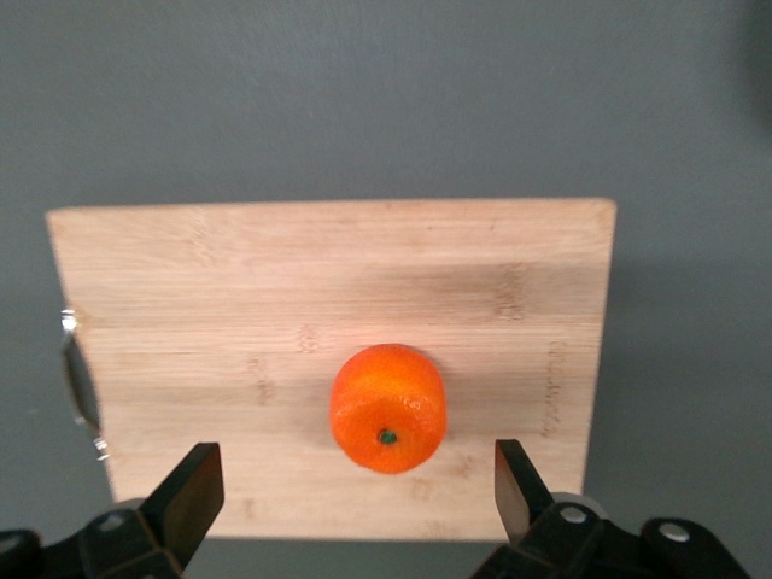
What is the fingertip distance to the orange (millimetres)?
82

